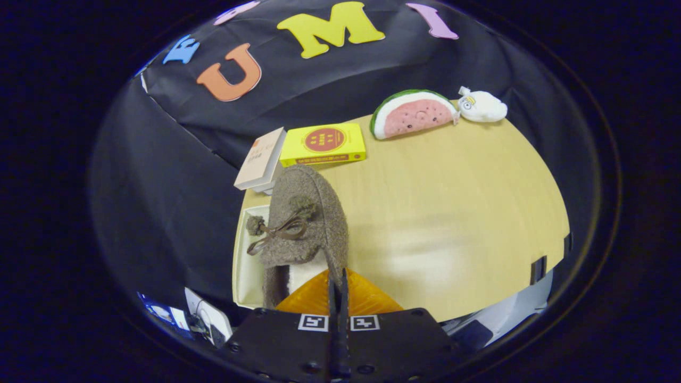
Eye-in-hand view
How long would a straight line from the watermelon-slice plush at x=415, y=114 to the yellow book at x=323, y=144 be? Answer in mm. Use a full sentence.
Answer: The actual distance between the watermelon-slice plush at x=415, y=114 and the yellow book at x=323, y=144 is close to 310 millimeters.
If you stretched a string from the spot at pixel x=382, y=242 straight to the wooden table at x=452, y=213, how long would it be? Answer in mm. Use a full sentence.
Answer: In the real scene, the spot at pixel x=382, y=242 and the wooden table at x=452, y=213 are separated by 185 millimeters, point to point.
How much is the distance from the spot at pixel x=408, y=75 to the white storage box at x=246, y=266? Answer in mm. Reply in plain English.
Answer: Straight-line distance, the spot at pixel x=408, y=75 to the white storage box at x=246, y=266: 953 millimeters.
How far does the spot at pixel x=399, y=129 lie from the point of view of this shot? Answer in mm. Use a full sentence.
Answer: From where the picture was taken, the spot at pixel x=399, y=129 is about 481 millimeters away.
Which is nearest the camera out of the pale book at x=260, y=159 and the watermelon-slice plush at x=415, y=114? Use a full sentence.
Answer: The nearer to the camera, of the pale book at x=260, y=159 and the watermelon-slice plush at x=415, y=114, is the watermelon-slice plush.
